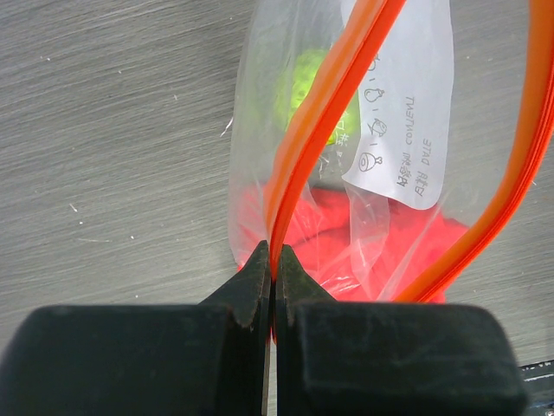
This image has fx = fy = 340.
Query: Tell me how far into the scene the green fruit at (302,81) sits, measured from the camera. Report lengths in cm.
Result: Around 31 centimetres.
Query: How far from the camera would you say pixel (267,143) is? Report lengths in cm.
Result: Around 33 centimetres.
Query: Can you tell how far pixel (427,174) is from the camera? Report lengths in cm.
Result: Around 35 centimetres.
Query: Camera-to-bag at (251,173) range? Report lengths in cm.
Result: Around 34 centimetres.
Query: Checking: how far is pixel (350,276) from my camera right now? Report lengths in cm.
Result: Around 36 centimetres.
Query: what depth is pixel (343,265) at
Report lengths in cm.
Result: Around 35 centimetres.
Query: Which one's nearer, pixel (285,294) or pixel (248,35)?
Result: Pixel (285,294).
